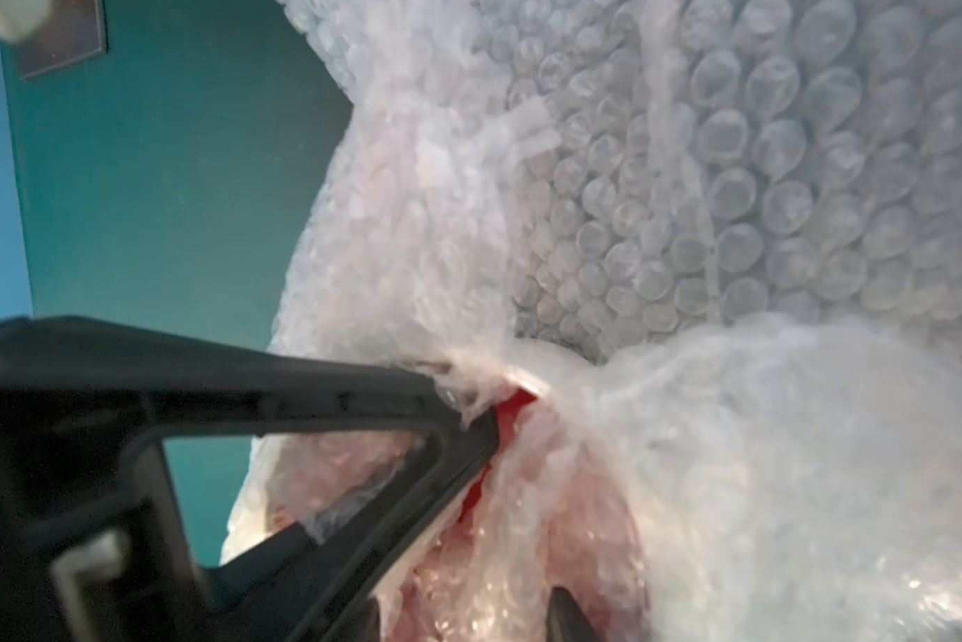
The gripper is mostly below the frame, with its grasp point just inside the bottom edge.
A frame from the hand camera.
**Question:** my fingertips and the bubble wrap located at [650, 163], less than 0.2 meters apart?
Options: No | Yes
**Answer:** Yes

